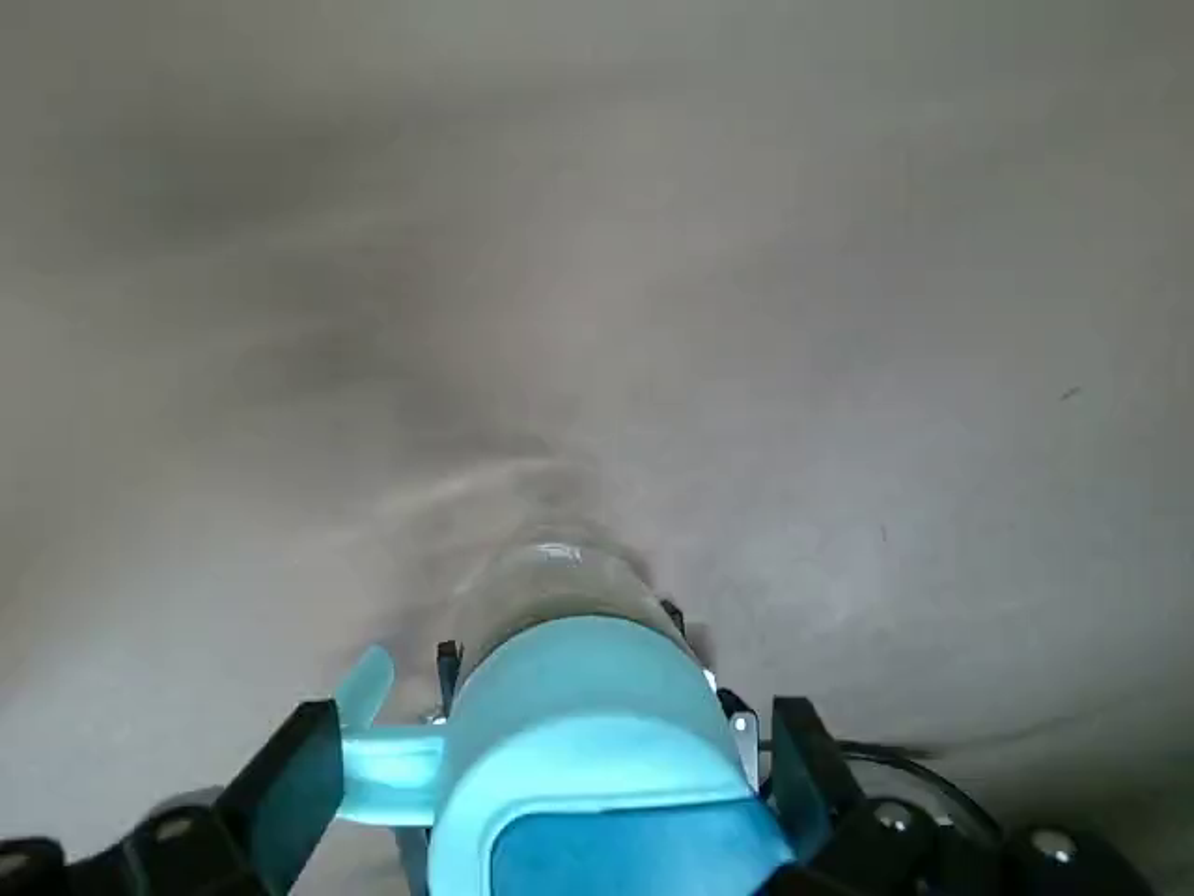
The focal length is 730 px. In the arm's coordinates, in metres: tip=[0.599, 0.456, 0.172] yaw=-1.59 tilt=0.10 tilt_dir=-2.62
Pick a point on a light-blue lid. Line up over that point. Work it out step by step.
Light-blue lid: pixel (599, 745)
Where the gripper would land: (559, 704)
Error right in the picture ~ 0.008 m
Error up in the picture ~ 0.008 m, after correcting for the viewing angle (in raw pixels, the point is below the landing spot)
Picture right, in the arm's axes = (cos(yaw), sin(yaw)) = (cos(-1.59), sin(-1.59)) = (-0.019, -1.000)
Picture up, in the arm's axes = (-sin(yaw), cos(yaw)) = (1.000, -0.019)
Move = error right * picture right + error up * picture up = 0.008 * (-0.019, -1.000) + 0.008 * (1.000, -0.019) = (0.008, -0.008) m
Target = tip + move = (0.599, 0.456) + (0.008, -0.008) = (0.607, 0.448) m
Distance to move = sqrt(0.008**2 + (-0.008)**2) = 0.011 m
Lined up before moving (within 0.02 m)? 0.011 < 0.02, so yes
